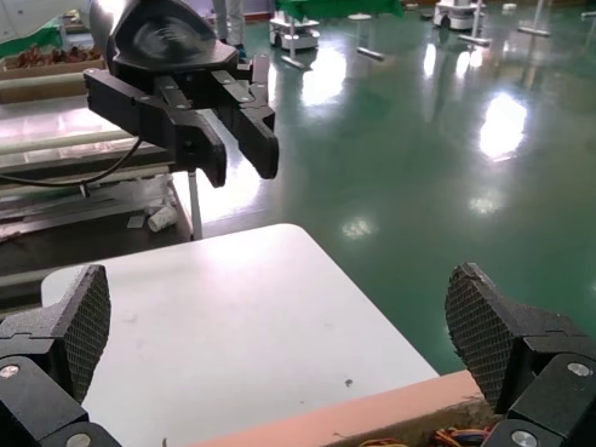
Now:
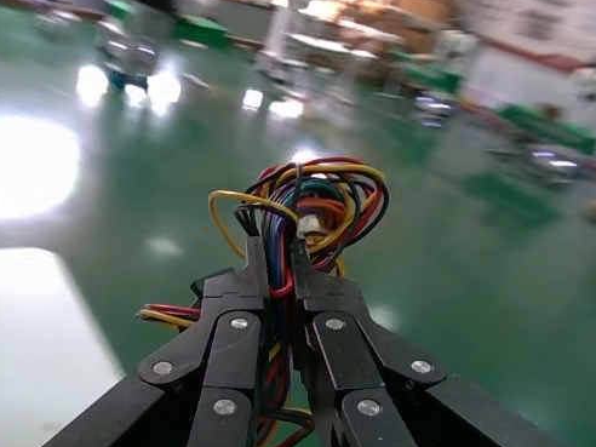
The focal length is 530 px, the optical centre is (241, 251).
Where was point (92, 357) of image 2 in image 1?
[368, 313]
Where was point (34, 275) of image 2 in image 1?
[291, 244]
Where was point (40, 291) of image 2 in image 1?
[299, 259]
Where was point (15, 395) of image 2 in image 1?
[307, 352]
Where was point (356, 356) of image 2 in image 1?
on the gripper
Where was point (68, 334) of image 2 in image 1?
[337, 295]
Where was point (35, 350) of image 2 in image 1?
[312, 312]
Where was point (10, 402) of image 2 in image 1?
[305, 359]
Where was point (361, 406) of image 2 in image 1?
on the gripper
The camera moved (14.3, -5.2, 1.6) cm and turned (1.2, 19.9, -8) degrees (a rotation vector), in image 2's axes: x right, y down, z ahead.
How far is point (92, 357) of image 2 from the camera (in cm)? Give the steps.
In image 1: (368, 313)
Lens distortion: small
With the camera's turn undone = (368, 313) rotated by (-1.2, -19.9, 8) degrees = (172, 327)
Disparity in x = 172 − 92 = 80 px
Pixels from centre = 172 − 241 = -69 px
Depth = (focal length × move right − pixels from centre × move ahead) / disparity = (530 × 14.3 − (-69) × 1.6) / 80 = (7579 − (-110.4)) / 80 = 7689.4 / 80 = 96.1 cm
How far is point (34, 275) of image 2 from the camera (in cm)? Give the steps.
In image 1: (291, 244)
Lens distortion: small
With the camera's turn undone = (291, 244) rotated by (-1.2, -19.9, 8) degrees = (104, 249)
Disparity in x = 104 − 34 = 70 px
Pixels from centre = 104 − 241 = -137 px
Depth = (focal length × move right − pixels from centre × move ahead) / disparity = (530 × 14.3 − (-137) × 1.6) / 70 = (7579 − (-219.2)) / 70 = 7798.2 / 70 = 111.4 cm
